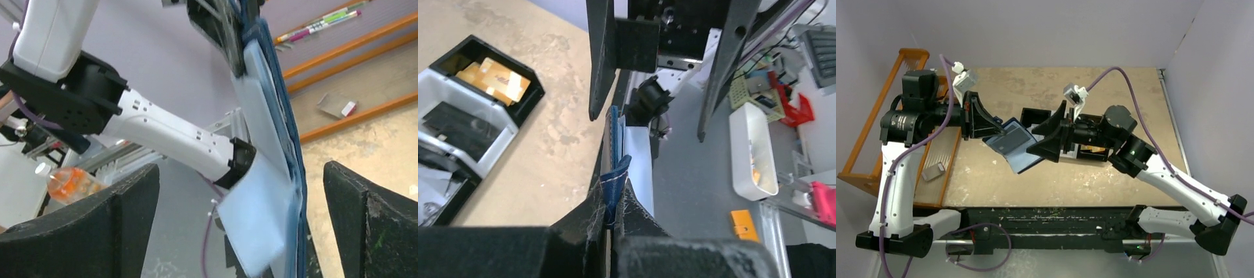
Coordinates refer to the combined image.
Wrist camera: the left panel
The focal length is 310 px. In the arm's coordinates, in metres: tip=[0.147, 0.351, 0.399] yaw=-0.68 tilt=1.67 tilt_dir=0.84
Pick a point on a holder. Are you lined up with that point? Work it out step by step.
Holder: at (288, 138)
Where the gripper would land if lowered vertically: (273, 204)
Offset right in the image ≈ 0.026 m
Offset up in the image ≈ 0.006 m
Image right, in the arm's axes = (cos(yaw), sin(yaw)) = (cos(-0.68), sin(-0.68)) = (0.778, -0.629)
Image up, in the arm's axes = (-sin(yaw), cos(yaw)) = (0.629, 0.778)
Move = offset right × image right + offset up × image up = 0.026 × (0.778, -0.629) + 0.006 × (0.629, 0.778) = (0.024, -0.012) m
Goal = tip + move = (0.147, 0.351) + (0.024, -0.012) = (0.171, 0.339) m
Length of the move = √(0.024² + (-0.012)²) = 0.027 m
Lined up (within 0.02 m)? 0.027 ≥ 0.02, so no
